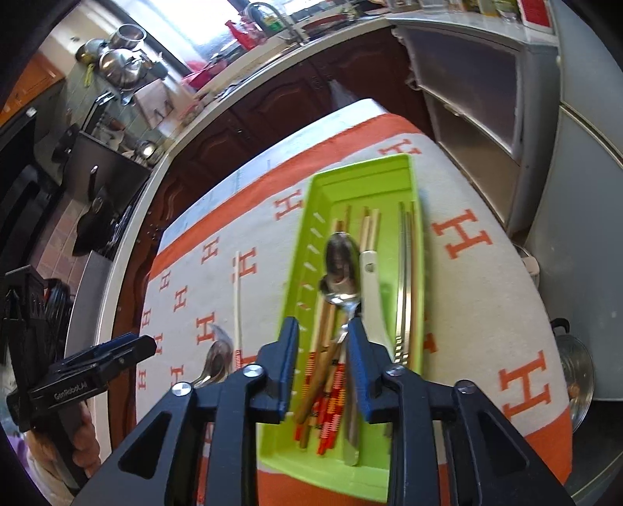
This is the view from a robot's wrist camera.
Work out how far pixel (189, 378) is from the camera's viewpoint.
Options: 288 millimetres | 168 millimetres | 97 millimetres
288 millimetres
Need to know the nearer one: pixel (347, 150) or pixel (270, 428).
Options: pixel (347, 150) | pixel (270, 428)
pixel (270, 428)
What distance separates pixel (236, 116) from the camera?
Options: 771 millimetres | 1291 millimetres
771 millimetres
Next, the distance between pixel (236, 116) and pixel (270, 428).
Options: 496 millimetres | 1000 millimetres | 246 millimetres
1000 millimetres
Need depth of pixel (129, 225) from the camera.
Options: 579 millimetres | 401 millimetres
579 millimetres
